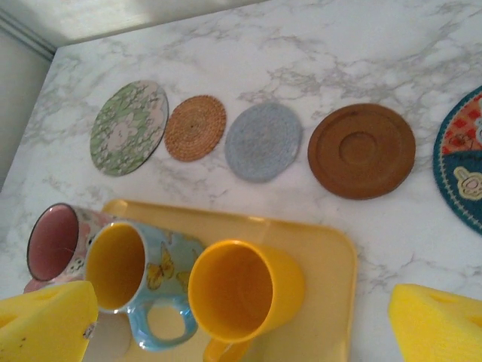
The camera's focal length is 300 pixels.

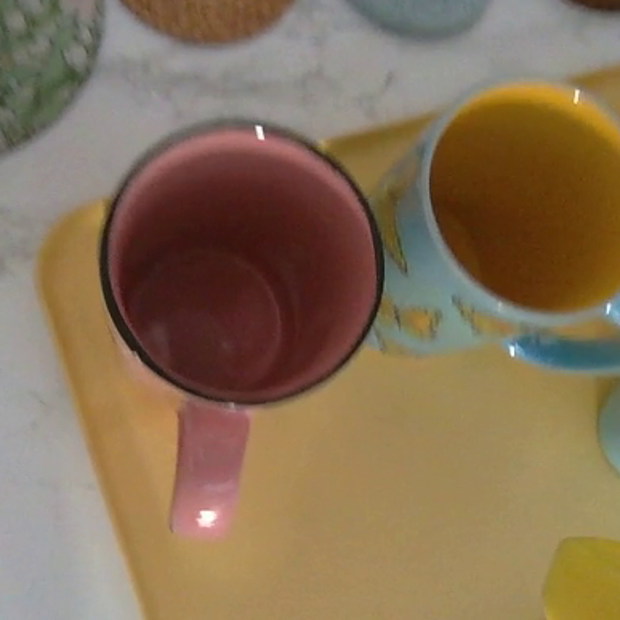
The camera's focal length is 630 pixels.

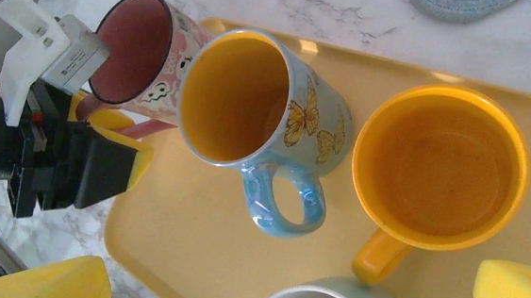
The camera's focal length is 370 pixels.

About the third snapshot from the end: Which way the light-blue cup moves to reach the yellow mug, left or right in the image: right.
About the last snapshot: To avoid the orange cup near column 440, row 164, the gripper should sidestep left.
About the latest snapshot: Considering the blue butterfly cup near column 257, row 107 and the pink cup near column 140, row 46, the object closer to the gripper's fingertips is the blue butterfly cup.
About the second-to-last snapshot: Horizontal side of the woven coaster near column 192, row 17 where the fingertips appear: right
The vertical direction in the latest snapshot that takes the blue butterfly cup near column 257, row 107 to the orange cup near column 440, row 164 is down.
